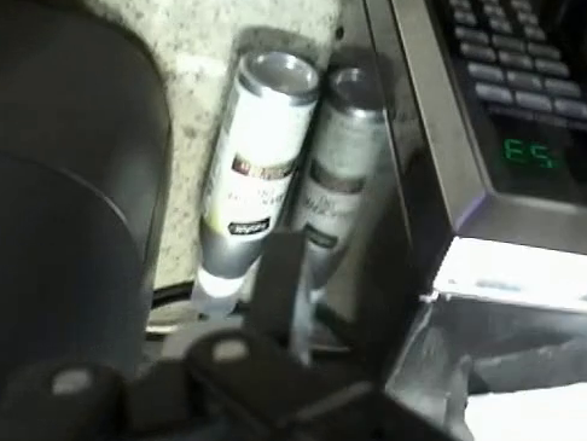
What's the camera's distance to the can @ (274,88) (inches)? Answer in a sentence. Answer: The distance between the lens and the can @ (274,88) is 21.3 in.
